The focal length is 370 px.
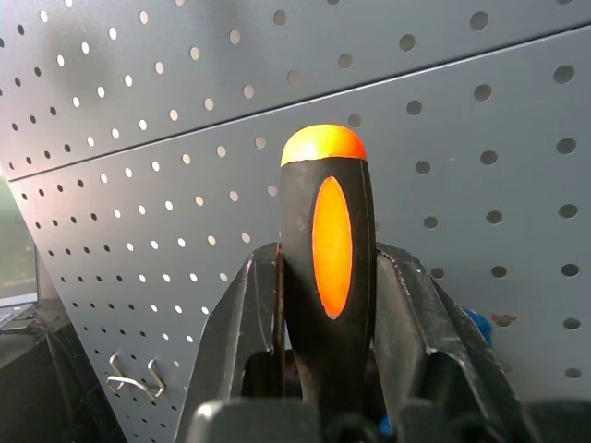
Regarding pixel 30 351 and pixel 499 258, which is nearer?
pixel 499 258

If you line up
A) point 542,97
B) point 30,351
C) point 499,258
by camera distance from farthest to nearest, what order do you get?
1. point 30,351
2. point 499,258
3. point 542,97

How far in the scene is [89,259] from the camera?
1.054ft

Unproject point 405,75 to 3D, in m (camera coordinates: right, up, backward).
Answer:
(0.052, 0.070, -0.169)

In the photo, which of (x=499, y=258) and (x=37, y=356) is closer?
(x=499, y=258)

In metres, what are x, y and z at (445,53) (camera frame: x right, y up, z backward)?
(0.067, 0.076, -0.159)

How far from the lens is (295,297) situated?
0.09 meters

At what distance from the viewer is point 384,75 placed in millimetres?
172

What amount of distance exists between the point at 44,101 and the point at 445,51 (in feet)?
0.92

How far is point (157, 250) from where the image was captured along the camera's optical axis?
28.0 centimetres

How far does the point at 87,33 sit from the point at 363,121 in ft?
0.62

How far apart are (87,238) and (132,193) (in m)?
0.08

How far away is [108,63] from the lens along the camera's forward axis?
9.24 inches

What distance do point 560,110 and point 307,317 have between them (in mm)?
144

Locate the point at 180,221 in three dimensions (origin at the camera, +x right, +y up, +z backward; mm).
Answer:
(-82, 2, -260)

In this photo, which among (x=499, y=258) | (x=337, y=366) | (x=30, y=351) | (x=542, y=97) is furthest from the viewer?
(x=30, y=351)

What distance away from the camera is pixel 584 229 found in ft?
0.54

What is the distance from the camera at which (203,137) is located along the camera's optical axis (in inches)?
8.96

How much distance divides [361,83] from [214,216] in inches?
5.06

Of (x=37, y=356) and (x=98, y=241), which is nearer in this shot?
(x=98, y=241)

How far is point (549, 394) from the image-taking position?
0.21 m

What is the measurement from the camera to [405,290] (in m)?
0.07

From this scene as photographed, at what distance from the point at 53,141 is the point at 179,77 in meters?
0.14
